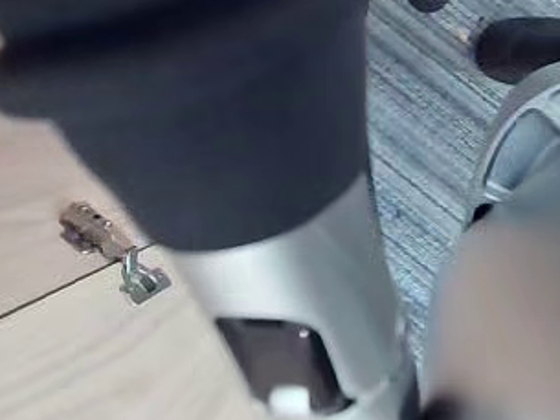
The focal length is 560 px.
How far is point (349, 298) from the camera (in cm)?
7.4
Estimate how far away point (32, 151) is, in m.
0.493
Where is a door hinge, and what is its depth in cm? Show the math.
Location: (114, 248)
Edge pixels: (66, 206), (158, 293)
Size in pixels = sqrt((158 - 66)^2 + (293 - 206)^2) = 127 px
Real size ≈ 10.5 cm
Distance from the camera = focal length * real size / size in pixels = 560 * 10.5 / 127 = 46.3 cm
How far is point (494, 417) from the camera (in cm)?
8.0
